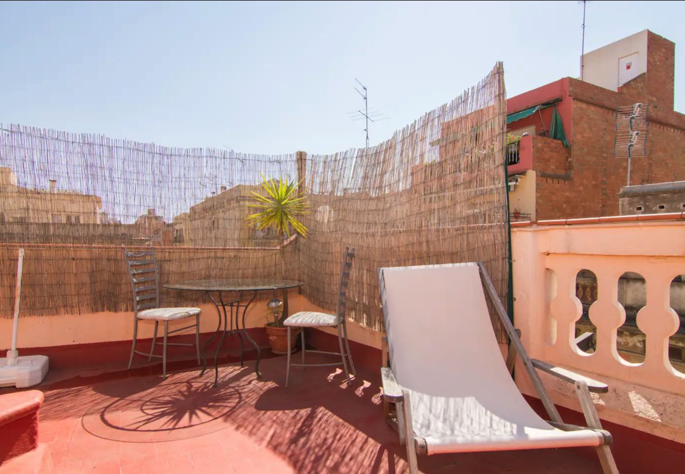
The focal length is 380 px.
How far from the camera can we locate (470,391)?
214cm

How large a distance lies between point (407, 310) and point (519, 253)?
0.81m

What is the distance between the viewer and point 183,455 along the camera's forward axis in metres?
2.17

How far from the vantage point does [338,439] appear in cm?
237

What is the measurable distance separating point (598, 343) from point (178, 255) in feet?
12.8

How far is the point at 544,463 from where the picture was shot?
2066 mm

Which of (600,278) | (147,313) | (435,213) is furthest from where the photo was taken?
(147,313)

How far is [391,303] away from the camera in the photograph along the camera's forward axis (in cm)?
257

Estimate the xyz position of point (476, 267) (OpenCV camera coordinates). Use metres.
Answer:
(0.90, 0.21, 2.57)

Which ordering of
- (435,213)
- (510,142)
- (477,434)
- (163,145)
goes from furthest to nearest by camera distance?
(510,142), (163,145), (435,213), (477,434)

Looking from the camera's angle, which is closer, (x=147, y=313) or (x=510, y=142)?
(x=147, y=313)

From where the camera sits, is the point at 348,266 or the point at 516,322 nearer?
the point at 516,322

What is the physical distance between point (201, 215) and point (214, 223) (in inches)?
6.9

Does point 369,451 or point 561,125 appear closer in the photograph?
point 369,451

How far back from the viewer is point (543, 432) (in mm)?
1706

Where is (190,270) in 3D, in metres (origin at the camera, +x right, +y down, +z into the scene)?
(-1.71, 0.38, 4.31)

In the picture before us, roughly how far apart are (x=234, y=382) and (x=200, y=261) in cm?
155

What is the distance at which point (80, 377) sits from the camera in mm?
3471

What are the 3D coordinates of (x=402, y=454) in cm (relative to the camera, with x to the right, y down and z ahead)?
(34, 124, 217)

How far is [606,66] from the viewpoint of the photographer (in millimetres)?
14781

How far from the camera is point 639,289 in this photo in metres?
6.61

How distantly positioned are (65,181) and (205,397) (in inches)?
102

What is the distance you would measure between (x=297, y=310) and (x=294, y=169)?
5.76ft
